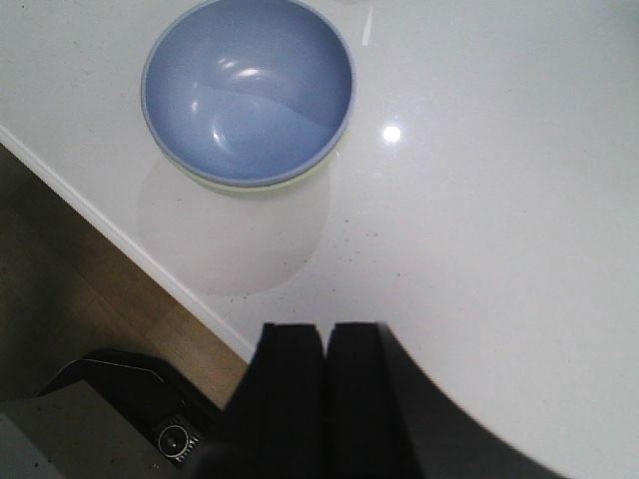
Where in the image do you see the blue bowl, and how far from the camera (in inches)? (x=248, y=90), 14.5 inches
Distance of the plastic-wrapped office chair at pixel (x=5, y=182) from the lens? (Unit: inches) no plastic-wrapped office chair visible
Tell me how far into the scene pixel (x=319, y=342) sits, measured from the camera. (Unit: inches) 4.1
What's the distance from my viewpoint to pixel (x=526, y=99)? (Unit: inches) 15.6
